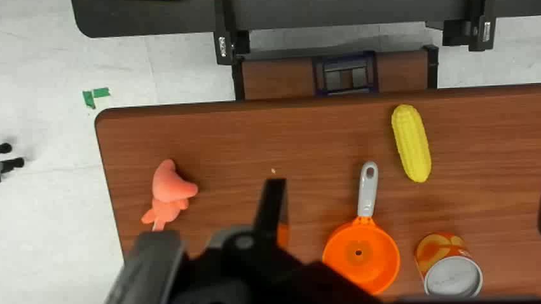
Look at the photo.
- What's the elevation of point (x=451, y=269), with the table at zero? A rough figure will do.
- 4 centimeters
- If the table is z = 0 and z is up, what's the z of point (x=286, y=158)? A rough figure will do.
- 0 centimeters
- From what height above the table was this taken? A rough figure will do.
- 50 centimeters
